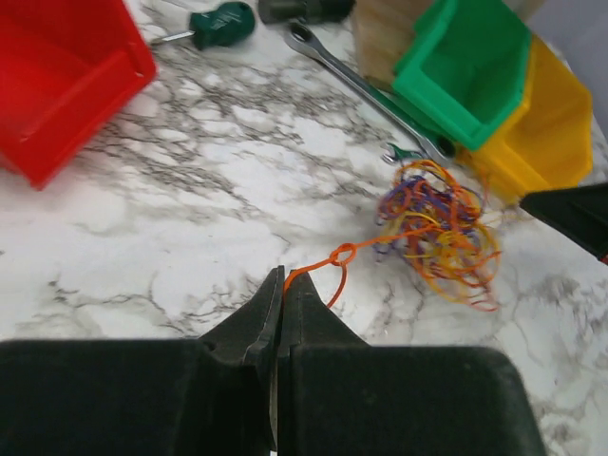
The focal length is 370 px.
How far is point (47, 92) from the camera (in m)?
0.250
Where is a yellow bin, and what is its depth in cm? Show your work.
Position in the image: (541, 149)
Opposite edges: (501, 197), (577, 80)
Size in the image = √((577 − 501)² + (197 − 80)²) = 140 px
Physical size ≈ 17.7 cm
Depth = focal length × physical size ÷ size in the image = 370 × 17.7 ÷ 140 = 46.8 cm
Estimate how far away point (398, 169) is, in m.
0.378
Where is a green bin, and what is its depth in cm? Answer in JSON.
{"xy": [461, 73], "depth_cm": 48.7}
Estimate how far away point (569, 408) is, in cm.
37.5
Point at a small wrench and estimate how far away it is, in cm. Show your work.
Position in the image: (300, 38)
Opposite edges: (288, 29), (452, 160)
Size in the image = √((452 − 288)² + (160 − 29)²) = 210 px
Physical size ≈ 22.3 cm
Depth = focal length × physical size ÷ size in the image = 370 × 22.3 ÷ 210 = 39.3 cm
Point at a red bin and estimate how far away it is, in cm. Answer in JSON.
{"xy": [77, 57], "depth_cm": 26.6}
